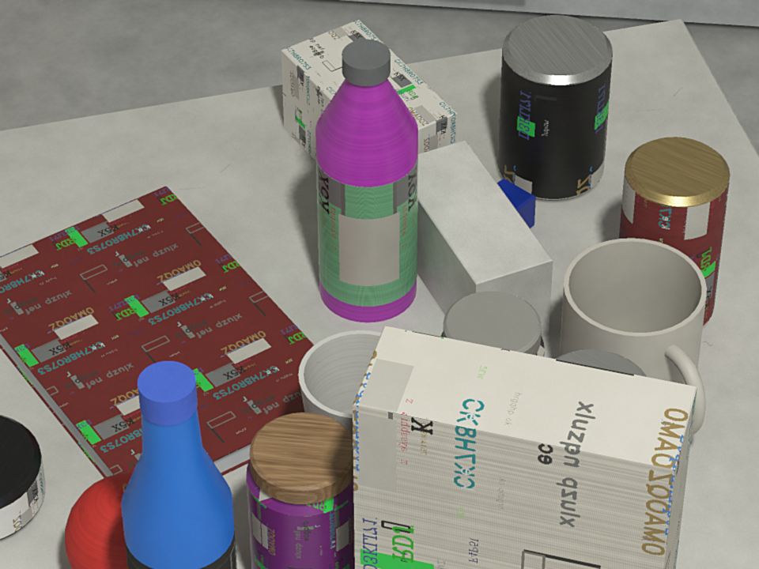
Prompt: What's the range from the camera to the point at <466, 180>? Roughly is fine.
Response: roughly 1.7 m

Prompt: the depth at the bottle at <367, 191>? Roughly is fine.
Response: roughly 1.6 m

Prompt: what's the real distance the point at <466, 180> to the jar at <301, 494>
Roughly is fine.
Response: roughly 0.3 m

Prompt: The point at <273, 479> and the book at <140, 316>: distance? Roughly is fine.
Response: roughly 0.3 m

Prompt: When you look at this picture and think about how far things are from the camera, which would you say is nearer, the book at <140, 316> or the jar at <301, 494>?
Response: the jar

Prompt: Which has the larger distance to the camera, the point at <512, 366> or the point at <388, 265>?
Response: the point at <388, 265>

